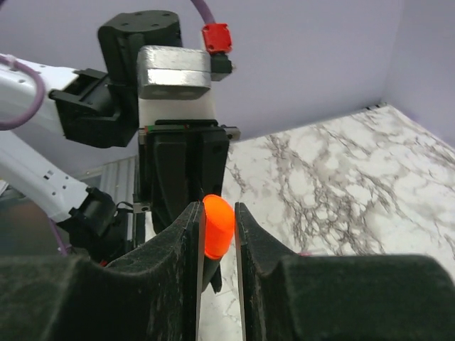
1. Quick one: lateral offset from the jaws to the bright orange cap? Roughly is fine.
From here, 1 millimetre right.
